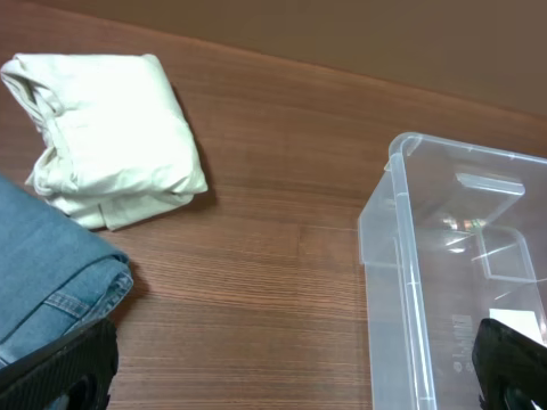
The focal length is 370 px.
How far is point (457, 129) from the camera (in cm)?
58.4
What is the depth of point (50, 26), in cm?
49.3
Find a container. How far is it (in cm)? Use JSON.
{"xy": [483, 222], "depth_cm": 47.2}
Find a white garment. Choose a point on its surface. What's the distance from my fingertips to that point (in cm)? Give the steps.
Where the fingertips would meet: pixel (295, 336), depth ≈ 9.5 cm
White garment: pixel (116, 172), depth ≈ 34.2 cm
Forward = object depth - fingertip depth = 34.2 - 9.5 = 24.7 cm
Right of the fingertips ≈ -16.8 cm
Down from the fingertips ≈ -6.5 cm
Distance = sqrt(forward^2 + right^2 + down^2) = sqrt(24.7^2 + (-16.8)^2 + (-6.5)^2) = 30.6 cm
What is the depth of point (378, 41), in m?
0.53
